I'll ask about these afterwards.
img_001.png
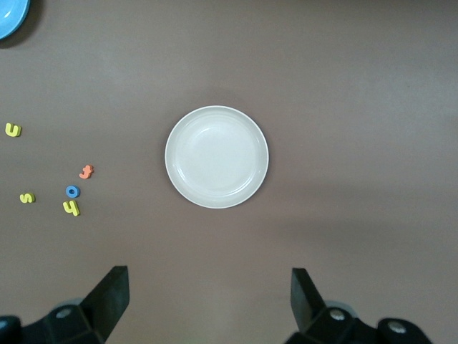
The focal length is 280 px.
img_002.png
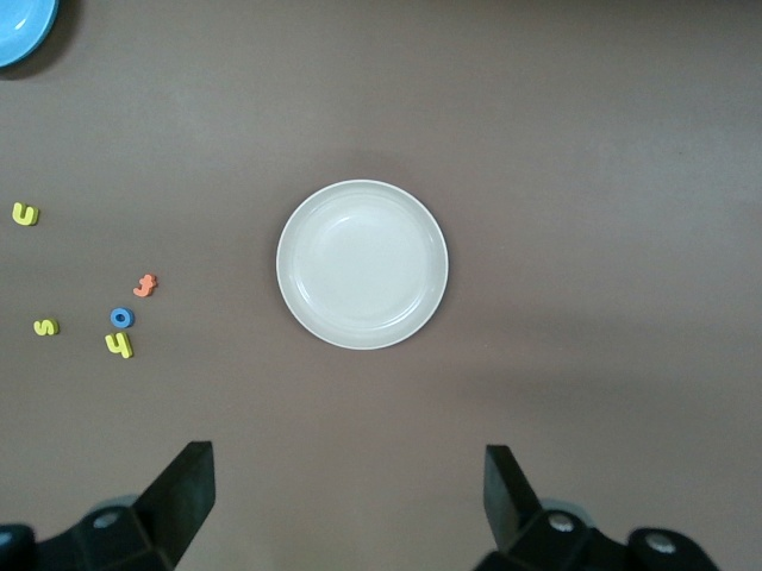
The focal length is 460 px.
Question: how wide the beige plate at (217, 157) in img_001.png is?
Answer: 20.2 cm

